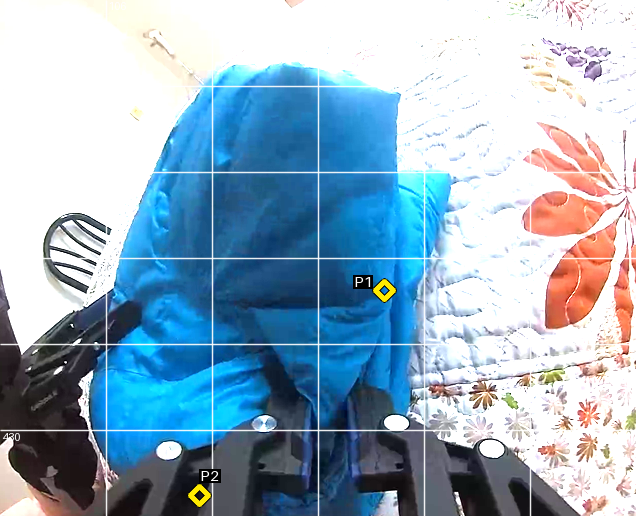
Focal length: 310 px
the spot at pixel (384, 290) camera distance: 101 millimetres.
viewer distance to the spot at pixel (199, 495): 58 millimetres.
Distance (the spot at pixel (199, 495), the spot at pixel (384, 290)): 83 millimetres.
